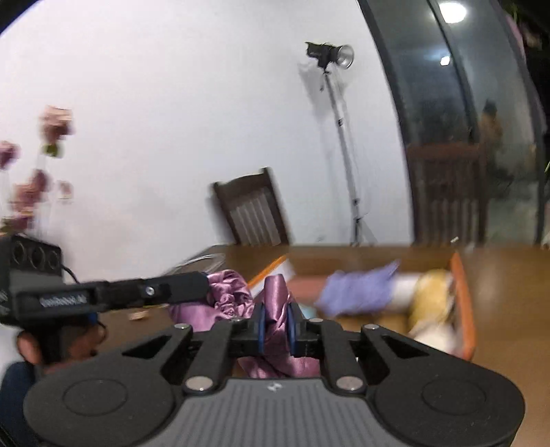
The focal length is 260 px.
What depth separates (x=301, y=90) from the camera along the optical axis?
5.259 ft

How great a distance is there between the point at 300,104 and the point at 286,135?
367 millimetres

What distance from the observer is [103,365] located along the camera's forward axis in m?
0.055

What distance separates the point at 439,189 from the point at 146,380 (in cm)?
129.7

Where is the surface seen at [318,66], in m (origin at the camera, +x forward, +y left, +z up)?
(1.393, -0.292, 1.235)

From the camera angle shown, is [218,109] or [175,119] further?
[218,109]

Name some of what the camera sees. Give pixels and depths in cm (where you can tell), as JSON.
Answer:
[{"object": "counter", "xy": [498, 272]}, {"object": "cardboard box", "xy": [464, 296], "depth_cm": 24.5}, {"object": "light stand", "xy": [340, 138], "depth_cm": 161.1}]

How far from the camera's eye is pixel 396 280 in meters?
0.359

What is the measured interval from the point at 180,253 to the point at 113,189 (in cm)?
33.7

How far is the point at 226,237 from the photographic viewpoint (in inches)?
42.11

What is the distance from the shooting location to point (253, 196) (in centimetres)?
112.9

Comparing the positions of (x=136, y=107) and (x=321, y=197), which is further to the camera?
(x=321, y=197)

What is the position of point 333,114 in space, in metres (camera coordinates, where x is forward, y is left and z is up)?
(1.701, -0.436, 1.010)

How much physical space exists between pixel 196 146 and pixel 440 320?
3.169 feet

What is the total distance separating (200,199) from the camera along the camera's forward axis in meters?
0.950

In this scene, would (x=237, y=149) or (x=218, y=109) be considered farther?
(x=237, y=149)

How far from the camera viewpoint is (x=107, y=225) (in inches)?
25.47

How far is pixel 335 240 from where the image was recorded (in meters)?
2.014
